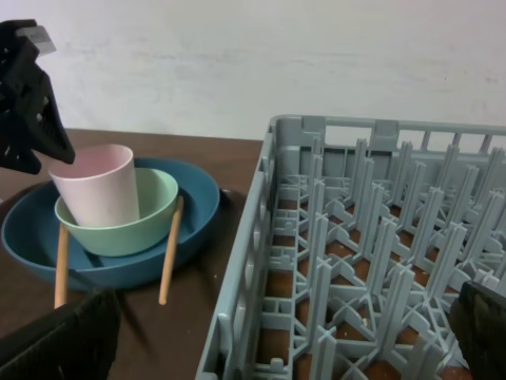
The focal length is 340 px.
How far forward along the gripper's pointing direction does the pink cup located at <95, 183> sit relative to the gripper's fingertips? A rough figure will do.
Roughly 20 cm ahead of the tips.
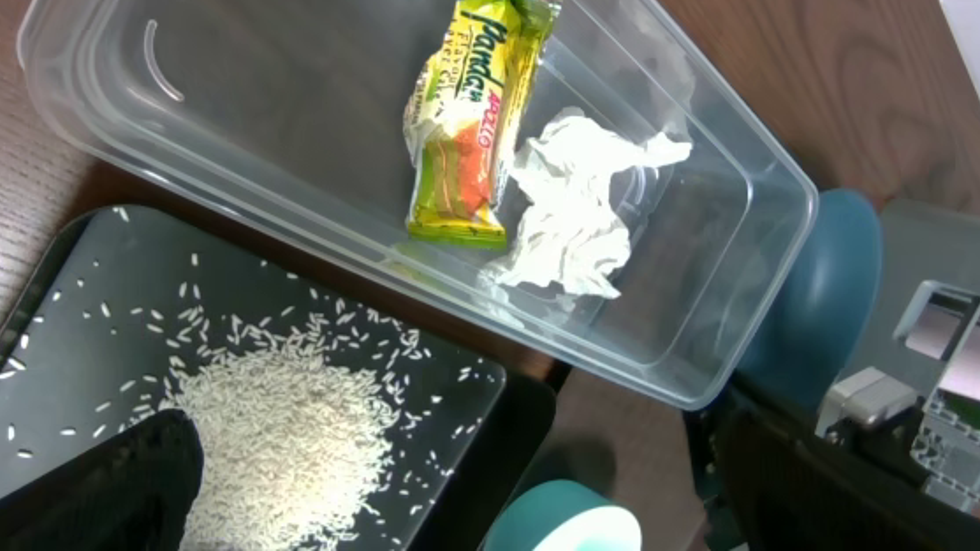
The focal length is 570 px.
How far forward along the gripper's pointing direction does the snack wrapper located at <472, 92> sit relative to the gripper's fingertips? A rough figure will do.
Roughly 18 cm ahead of the tips.
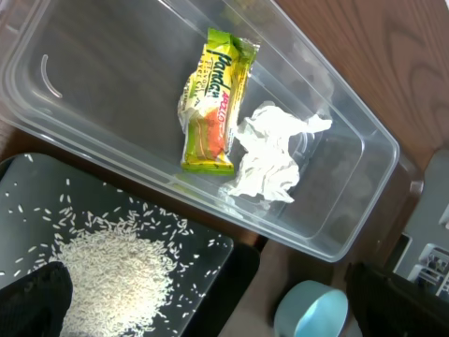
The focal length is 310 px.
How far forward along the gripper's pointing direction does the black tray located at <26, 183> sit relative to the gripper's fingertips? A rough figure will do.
Roughly 14 cm ahead of the tips.
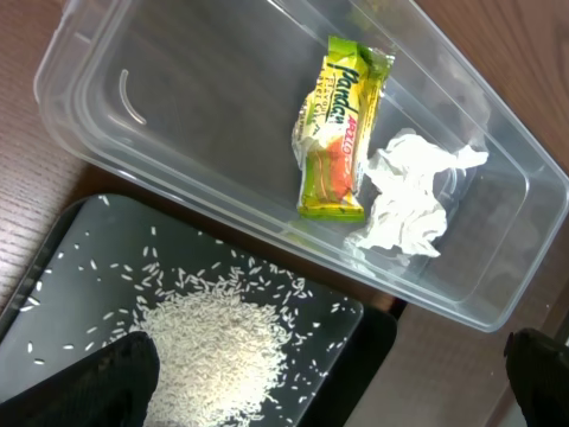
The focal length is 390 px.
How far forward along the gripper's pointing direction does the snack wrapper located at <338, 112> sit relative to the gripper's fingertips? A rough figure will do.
Roughly 18 cm ahead of the tips.
